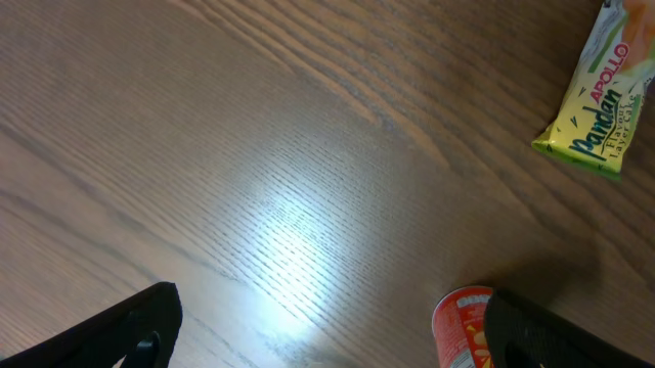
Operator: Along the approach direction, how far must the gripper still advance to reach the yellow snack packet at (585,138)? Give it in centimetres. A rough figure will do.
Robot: about 13 centimetres
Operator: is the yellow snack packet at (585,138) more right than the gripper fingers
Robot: yes
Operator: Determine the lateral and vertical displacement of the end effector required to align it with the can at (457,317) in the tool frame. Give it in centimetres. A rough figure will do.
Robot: 9 centimetres right, 11 centimetres down
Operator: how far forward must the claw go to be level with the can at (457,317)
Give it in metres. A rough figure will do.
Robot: about 0.10 metres
